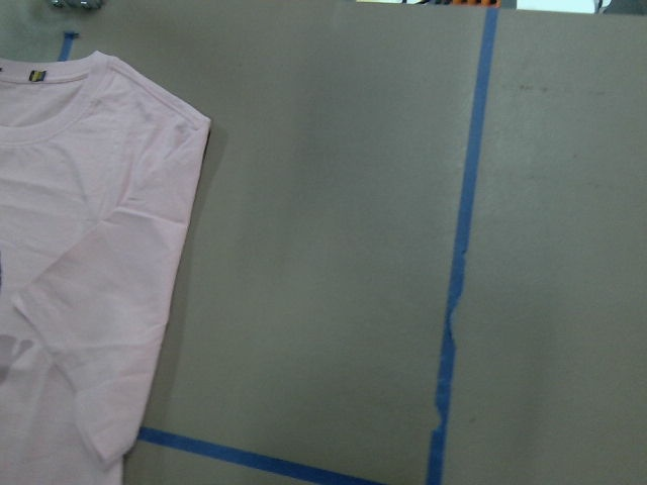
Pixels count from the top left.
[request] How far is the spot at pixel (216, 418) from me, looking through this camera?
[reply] 34.5 cm
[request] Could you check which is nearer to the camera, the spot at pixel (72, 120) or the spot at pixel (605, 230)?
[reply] the spot at pixel (605, 230)
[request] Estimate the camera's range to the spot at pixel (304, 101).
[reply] 40.9 cm
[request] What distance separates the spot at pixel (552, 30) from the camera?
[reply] 39.4 cm
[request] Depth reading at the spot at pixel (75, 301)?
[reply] 38.6 cm
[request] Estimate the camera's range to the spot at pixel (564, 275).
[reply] 33.9 cm
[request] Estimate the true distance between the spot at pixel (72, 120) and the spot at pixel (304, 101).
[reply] 22.1 cm
